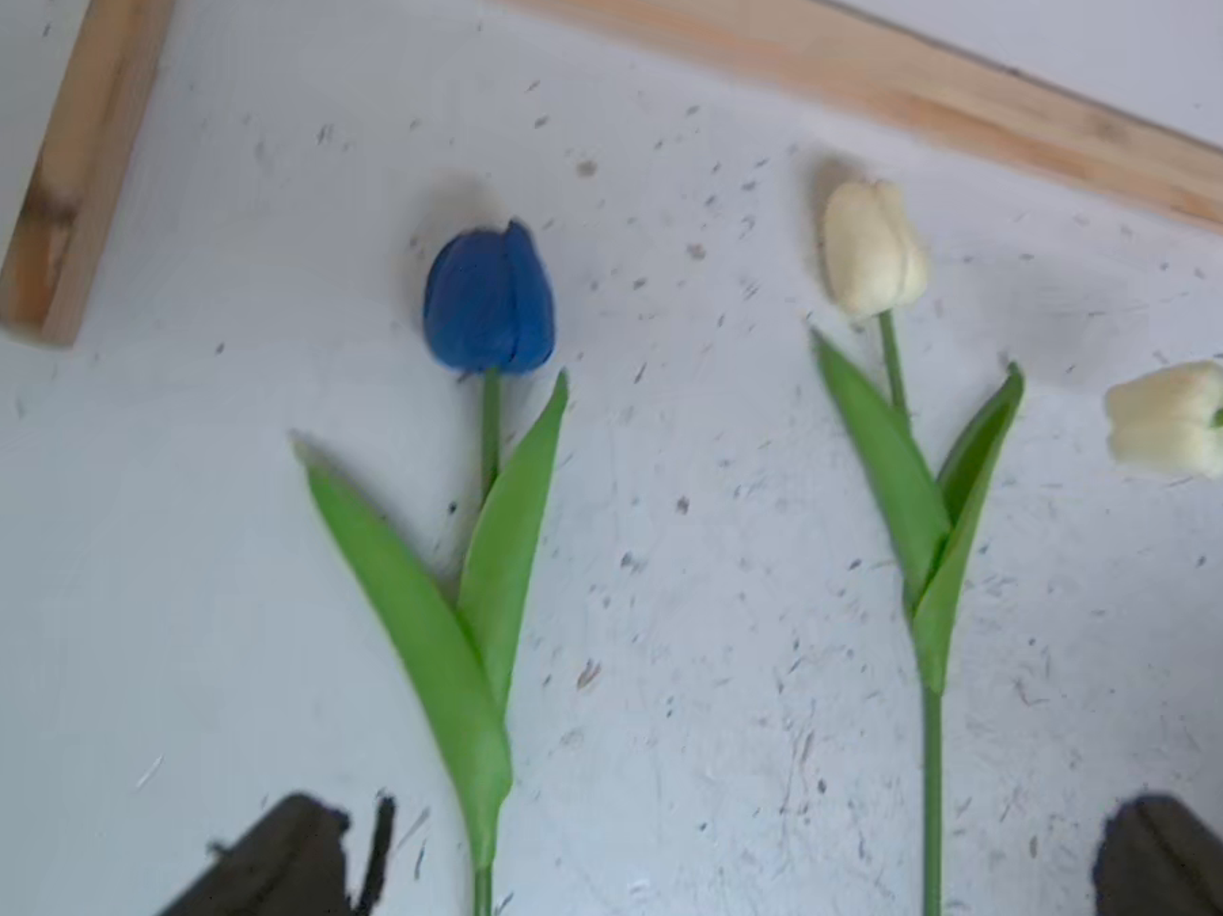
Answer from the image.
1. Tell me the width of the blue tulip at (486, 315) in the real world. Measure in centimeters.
That'd be about 3.6 cm.
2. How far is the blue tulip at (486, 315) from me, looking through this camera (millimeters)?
The blue tulip at (486, 315) sits about 253 mm away.
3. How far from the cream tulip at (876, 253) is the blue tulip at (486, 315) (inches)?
I get 5.1 in.
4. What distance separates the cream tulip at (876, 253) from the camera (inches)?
About 12.0 in.
